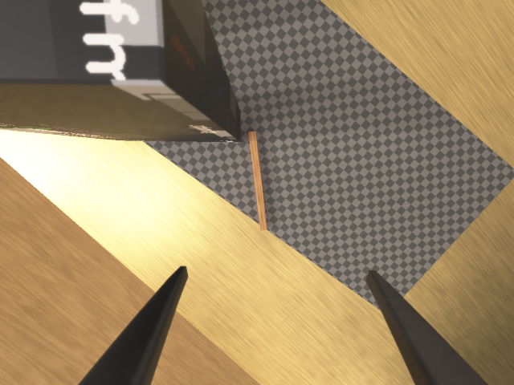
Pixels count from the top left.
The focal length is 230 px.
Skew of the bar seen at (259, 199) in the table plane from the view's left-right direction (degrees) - 83°
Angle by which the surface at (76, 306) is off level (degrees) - 90°
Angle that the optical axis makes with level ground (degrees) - 80°
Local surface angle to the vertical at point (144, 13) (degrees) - 90°
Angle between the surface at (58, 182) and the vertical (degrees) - 90°
